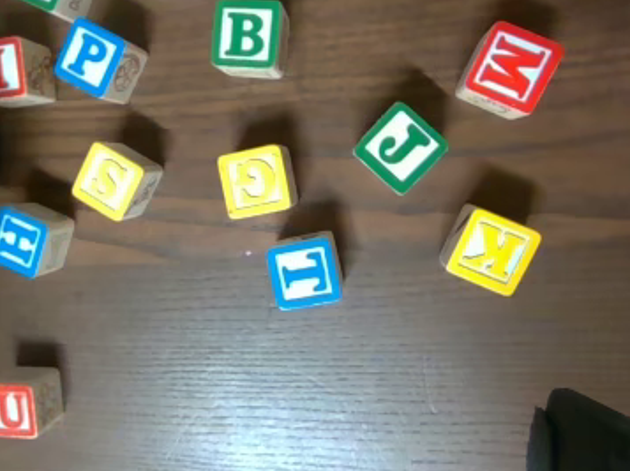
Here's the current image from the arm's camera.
> Robot, is the yellow-faced cube near column 258, row 180 under 11 centimeters from your finger tips? Return a boolean.
false
> How far across, left or right, is the block near column 516, row 57 from the jaws? Reply in plain English.
Looks like 11.5 centimeters to the right.
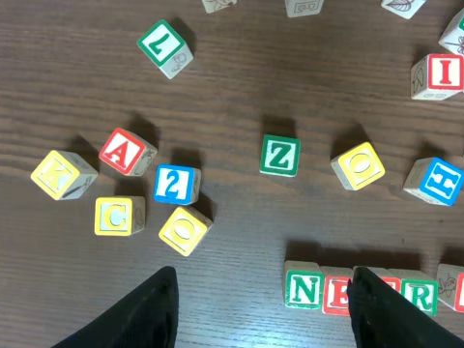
> Robot, is the wooden cube near column 438, row 72 under 40 centimeters from your finger tips? Return a boolean.
true
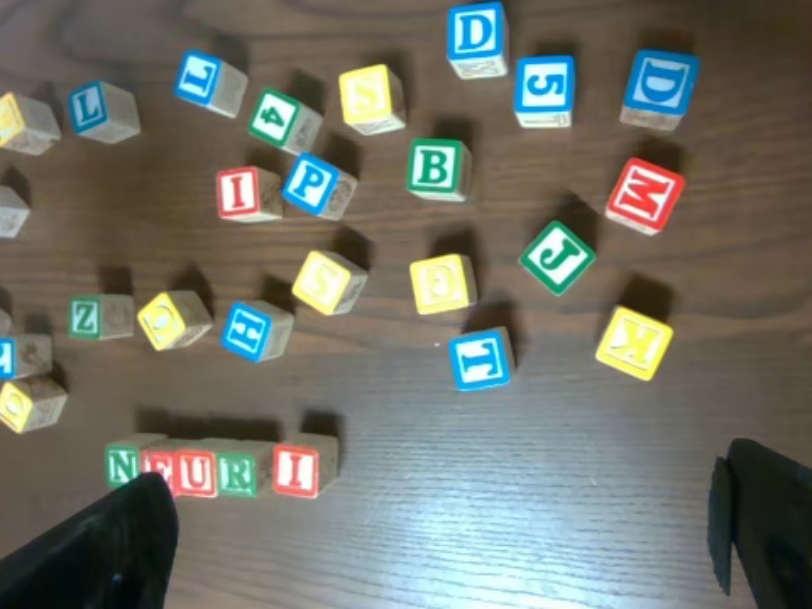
> Robot, is the wooden cube near column 22, row 126 under 94 centimeters from your finger tips? Return a boolean.
true
